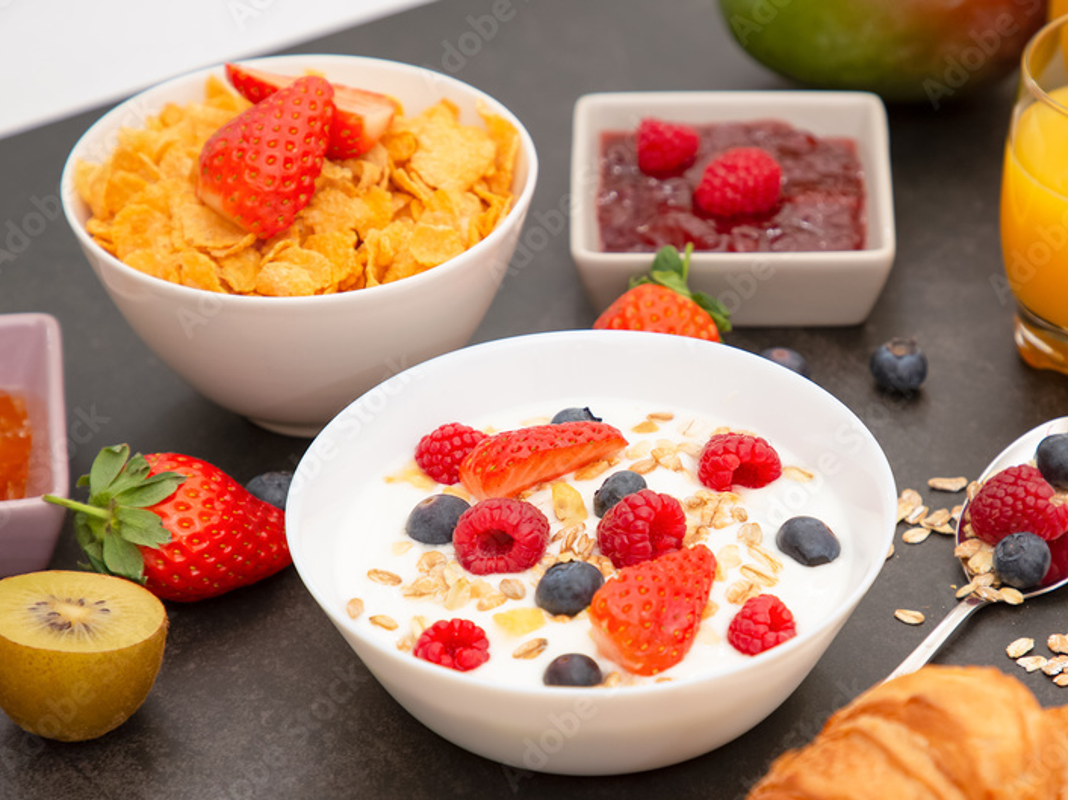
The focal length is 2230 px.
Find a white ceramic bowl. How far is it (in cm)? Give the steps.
Location: (580, 380)
Opposite edges: (294, 552), (893, 525)
Span in pixels = sqrt((893 - 294)^2 + (552 - 525)^2) = 600 px
Actual span: about 14.6 cm
Distance = focal length * actual span / span in pixels = 2230 * 14.6 / 600 = 54.3 cm
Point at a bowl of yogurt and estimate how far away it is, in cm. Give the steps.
Location: (507, 607)
Opposite edges: (298, 566), (893, 520)
Span in pixels = sqrt((893 - 298)^2 + (566 - 520)^2) = 597 px
Actual span: about 14.4 cm
Distance = focal length * actual span / span in pixels = 2230 * 14.4 / 597 = 53.8 cm
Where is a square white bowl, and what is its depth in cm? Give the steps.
Location: (748, 269)
Opposite edges: (572, 167), (893, 239)
Span in pixels = sqrt((893 - 572)^2 + (239 - 167)^2) = 329 px
Actual span: about 9.6 cm
Distance = focal length * actual span / span in pixels = 2230 * 9.6 / 329 = 65.1 cm
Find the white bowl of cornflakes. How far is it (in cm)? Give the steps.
Location: (338, 254)
Opposite edges: (88, 259), (524, 218)
Span in pixels = sqrt((524 - 88)^2 + (259 - 218)^2) = 438 px
Actual span: about 11.6 cm
Distance = focal length * actual span / span in pixels = 2230 * 11.6 / 438 = 59.1 cm
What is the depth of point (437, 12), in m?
0.801
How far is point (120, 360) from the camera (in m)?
0.650
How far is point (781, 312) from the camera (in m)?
0.653
